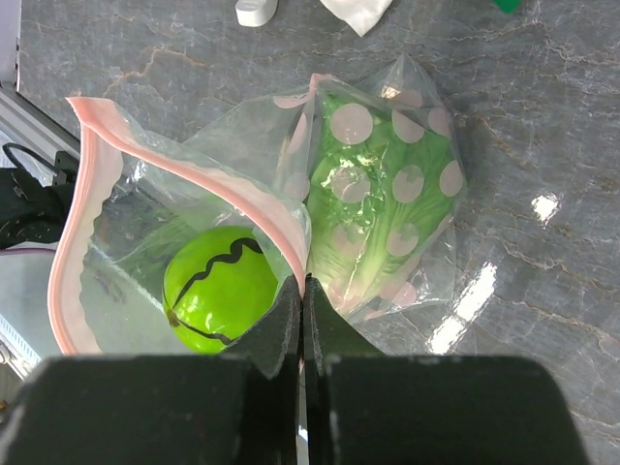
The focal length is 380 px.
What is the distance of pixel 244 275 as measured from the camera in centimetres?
20.4

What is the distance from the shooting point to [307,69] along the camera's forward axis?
1.163ft

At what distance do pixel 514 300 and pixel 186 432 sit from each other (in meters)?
0.339

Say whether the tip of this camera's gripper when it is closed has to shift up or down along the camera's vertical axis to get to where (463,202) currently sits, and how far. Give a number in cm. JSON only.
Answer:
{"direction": "up", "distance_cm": 4.6}

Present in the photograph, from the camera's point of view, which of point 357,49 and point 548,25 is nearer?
point 548,25

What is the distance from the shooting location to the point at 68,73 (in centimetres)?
52.2

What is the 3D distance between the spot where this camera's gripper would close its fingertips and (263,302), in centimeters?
6.0

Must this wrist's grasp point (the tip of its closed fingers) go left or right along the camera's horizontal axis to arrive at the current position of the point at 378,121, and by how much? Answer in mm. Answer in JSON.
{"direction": "right", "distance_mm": 42}

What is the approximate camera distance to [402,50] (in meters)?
0.312

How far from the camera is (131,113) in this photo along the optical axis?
48.0 cm

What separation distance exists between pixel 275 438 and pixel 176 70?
455mm

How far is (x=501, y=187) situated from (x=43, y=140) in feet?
2.102

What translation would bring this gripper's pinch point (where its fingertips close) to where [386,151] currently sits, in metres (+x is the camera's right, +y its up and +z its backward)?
(0.046, 0.068, -0.067)

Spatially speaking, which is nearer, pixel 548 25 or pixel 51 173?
pixel 548 25

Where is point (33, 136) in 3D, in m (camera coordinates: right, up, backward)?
(-0.434, 0.154, -0.592)

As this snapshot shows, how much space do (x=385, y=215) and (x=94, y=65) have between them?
473mm

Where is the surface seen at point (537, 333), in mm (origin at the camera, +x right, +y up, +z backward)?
(190, -83, -311)

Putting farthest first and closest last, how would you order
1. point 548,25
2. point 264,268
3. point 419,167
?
point 548,25 > point 419,167 > point 264,268

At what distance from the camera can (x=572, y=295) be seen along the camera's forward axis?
0.293m

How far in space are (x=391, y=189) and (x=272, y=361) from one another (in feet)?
0.543

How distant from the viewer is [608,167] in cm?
26.5

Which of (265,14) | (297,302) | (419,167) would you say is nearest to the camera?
(297,302)

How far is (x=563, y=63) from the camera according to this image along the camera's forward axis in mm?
264

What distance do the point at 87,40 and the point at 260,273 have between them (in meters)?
0.473

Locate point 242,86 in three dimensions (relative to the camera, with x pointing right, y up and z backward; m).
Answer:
(-0.068, 0.153, -0.393)

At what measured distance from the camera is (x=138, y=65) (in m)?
0.456

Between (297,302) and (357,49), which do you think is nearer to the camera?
(297,302)
